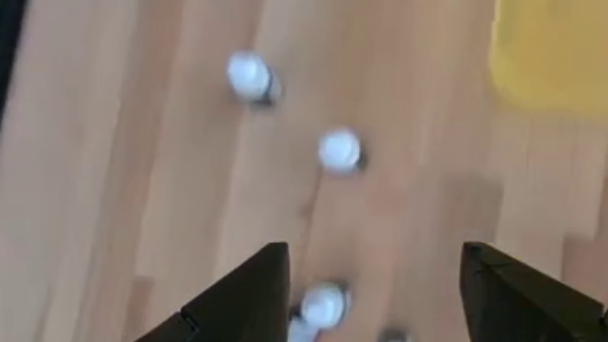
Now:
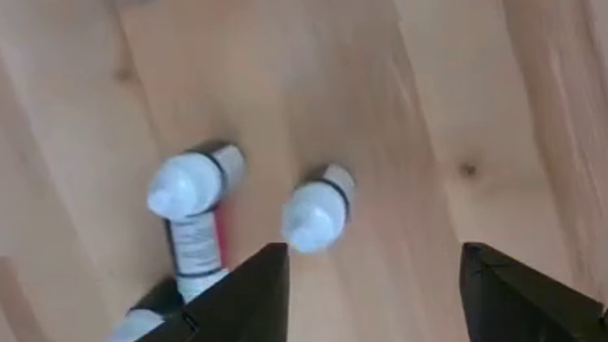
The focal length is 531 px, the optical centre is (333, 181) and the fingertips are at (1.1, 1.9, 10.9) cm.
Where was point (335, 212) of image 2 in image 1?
out of view
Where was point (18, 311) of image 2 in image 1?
[136, 320]
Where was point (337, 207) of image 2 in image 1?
out of view
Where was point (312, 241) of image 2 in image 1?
out of view
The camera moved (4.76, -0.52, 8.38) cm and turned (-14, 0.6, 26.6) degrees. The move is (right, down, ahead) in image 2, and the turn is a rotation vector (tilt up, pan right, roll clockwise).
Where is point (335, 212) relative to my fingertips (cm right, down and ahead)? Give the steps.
Same point in image 1: out of view, so can't triangulate
Depth ≈ 14.6 cm
Right of the camera = (x − centre x) × depth ÷ focal length = (335 − 333) × 14.6 ÷ 531 = 0.1 cm
Down from the camera = (y − centre y) × depth ÷ focal length = (212 − 181) × 14.6 ÷ 531 = 0.9 cm
Offset = (right, down, depth) − fingertips = (0.1, 0.9, 14.6) − (1.1, 1.9, 10.9) = (-1.0, -1.0, 3.7) cm
Between the fingers? no
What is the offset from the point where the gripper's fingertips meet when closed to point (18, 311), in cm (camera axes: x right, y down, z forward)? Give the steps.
Same point in image 1: (136, 320)
Lens distortion: small
Corrected for the turn = (136, 320) rotated by (14, -0.6, -26.6) degrees = (190, 262)
Disparity in x = 190 − 18 = 172 px
Pixels from centre = 190 − 333 = -143 px
Depth = (focal length × move right − pixels from centre × move ahead) ÷ disparity = (531 × 4.76 − (-143) × 8.38) ÷ 172 = (2527.56 − (-1198.34)) ÷ 172 = 3725.9 ÷ 172 = 21.7 cm
Right of the camera ≈ -13.0 cm
Down from the camera ≈ 5.4 cm
Offset = (right, down, depth) − fingertips = (-13.0, 5.4, 21.7) − (1.1, 1.9, 10.9) = (-14.1, 3.5, 10.8) cm
Between the fingers? no
